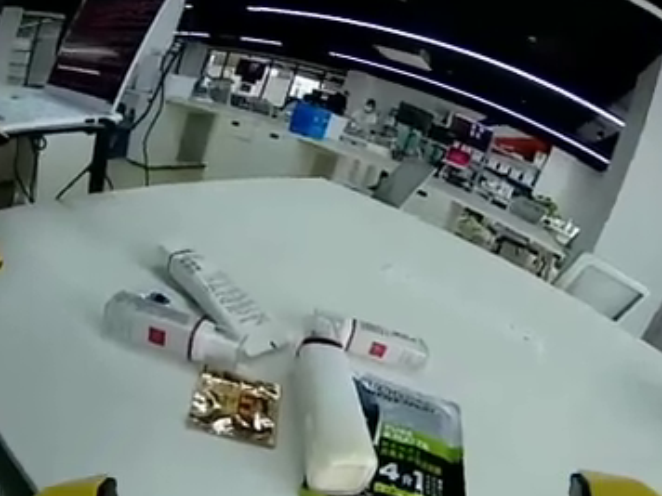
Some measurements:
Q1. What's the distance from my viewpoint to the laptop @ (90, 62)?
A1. Its depth is about 568 mm.

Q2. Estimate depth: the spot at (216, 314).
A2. Around 347 mm.

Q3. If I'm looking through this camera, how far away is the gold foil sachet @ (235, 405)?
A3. Somewhere near 261 mm.

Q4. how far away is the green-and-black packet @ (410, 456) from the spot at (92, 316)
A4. Around 291 mm, point to point.

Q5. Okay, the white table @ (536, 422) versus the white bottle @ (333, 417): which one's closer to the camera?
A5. That's the white bottle.

